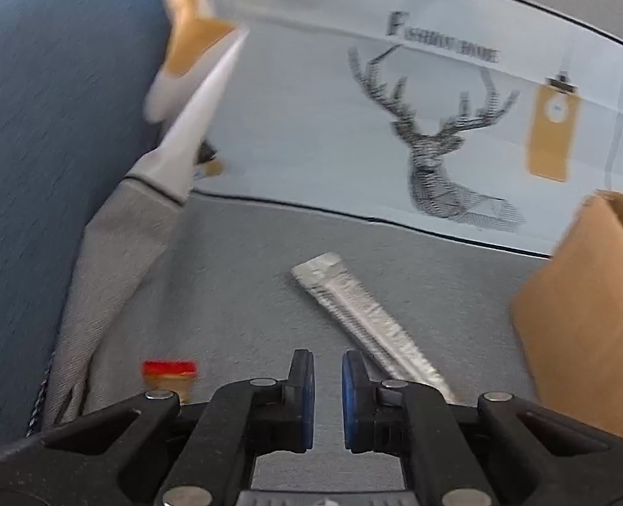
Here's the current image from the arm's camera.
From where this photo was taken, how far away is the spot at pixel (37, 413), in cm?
20.1 cm.
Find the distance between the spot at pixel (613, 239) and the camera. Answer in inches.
9.9 in.
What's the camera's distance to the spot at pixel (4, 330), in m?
0.164 m.
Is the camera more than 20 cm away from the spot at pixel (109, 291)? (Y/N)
Y.
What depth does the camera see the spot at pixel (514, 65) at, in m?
0.471 m.
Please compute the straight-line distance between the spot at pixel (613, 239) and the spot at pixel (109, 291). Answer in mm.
300 mm.
